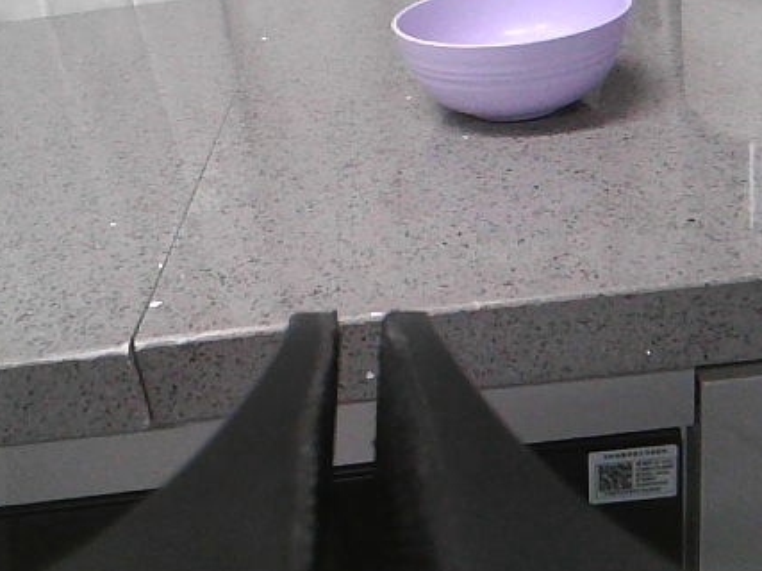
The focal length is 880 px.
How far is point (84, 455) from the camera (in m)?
0.381
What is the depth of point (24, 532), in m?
0.409
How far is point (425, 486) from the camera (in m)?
0.088
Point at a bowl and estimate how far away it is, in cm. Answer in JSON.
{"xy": [502, 50], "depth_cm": 44.7}
